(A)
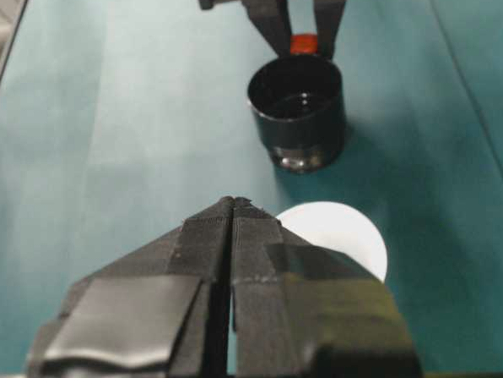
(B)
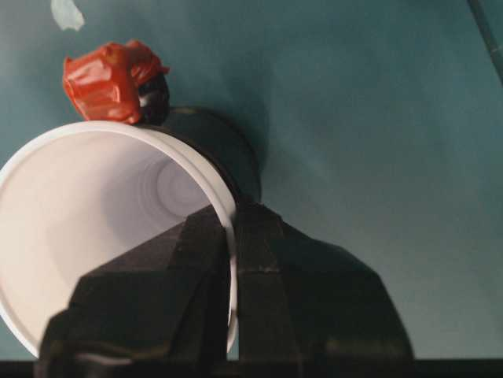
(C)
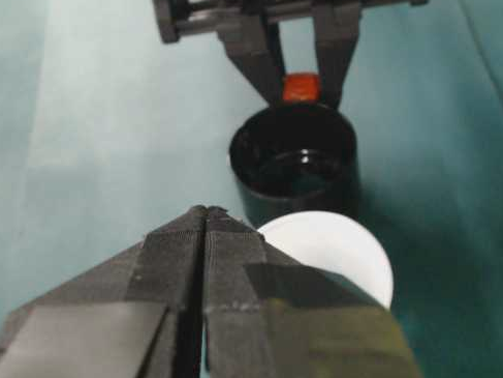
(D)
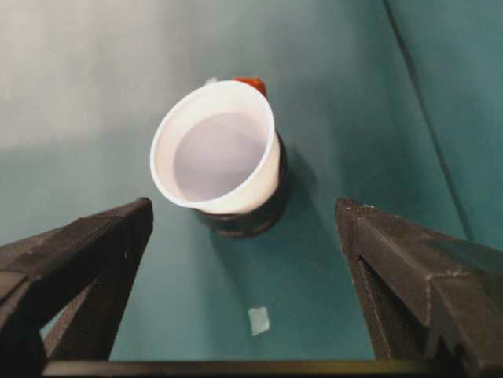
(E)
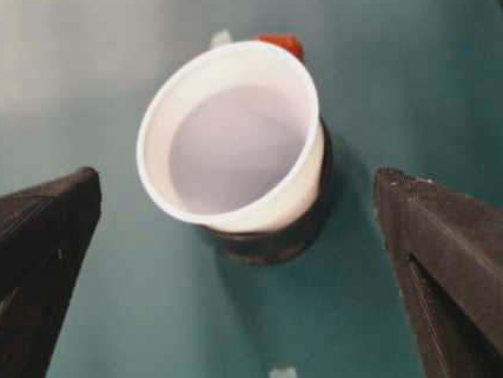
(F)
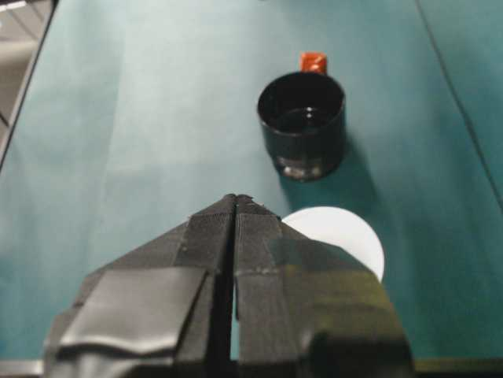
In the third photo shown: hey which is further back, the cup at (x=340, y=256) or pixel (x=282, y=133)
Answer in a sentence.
Checking the cup at (x=340, y=256) against pixel (x=282, y=133), the farther from the camera turns out to be pixel (x=282, y=133).

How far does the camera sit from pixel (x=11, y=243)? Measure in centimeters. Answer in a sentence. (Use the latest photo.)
The depth of pixel (x=11, y=243) is 45.3 centimeters.

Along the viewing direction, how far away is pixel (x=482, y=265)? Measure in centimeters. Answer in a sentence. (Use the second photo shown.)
The camera sees pixel (x=482, y=265) at a depth of 23.7 centimeters.

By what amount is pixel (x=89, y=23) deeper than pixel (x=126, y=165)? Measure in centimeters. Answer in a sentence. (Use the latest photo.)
The range offset of pixel (x=89, y=23) beyond pixel (x=126, y=165) is 16.9 centimeters.

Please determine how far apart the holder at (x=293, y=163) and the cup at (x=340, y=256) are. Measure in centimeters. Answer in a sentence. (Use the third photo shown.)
Measured point to point, the holder at (x=293, y=163) and the cup at (x=340, y=256) are 9.3 centimeters apart.

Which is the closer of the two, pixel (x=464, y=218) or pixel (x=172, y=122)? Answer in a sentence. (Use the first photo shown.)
Measured from the camera, the closer of pixel (x=464, y=218) and pixel (x=172, y=122) is pixel (x=464, y=218).

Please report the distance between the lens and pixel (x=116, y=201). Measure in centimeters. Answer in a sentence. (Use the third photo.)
Pixel (x=116, y=201) has a depth from the camera of 44.5 centimeters.

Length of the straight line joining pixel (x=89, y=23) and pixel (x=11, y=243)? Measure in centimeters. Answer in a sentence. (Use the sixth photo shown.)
Measured in 3D, the distance from pixel (x=89, y=23) to pixel (x=11, y=243) is 34.7 centimeters.

